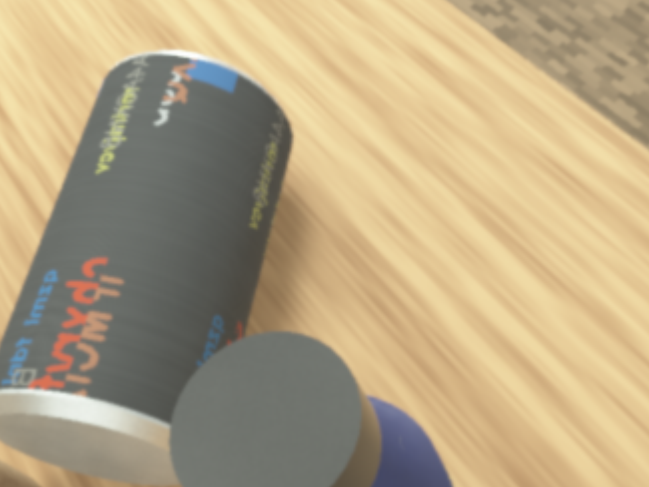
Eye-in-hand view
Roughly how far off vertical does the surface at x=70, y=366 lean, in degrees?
76
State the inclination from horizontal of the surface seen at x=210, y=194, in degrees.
51
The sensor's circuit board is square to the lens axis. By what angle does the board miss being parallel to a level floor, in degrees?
37
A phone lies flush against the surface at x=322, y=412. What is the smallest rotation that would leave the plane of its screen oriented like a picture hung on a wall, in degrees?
90
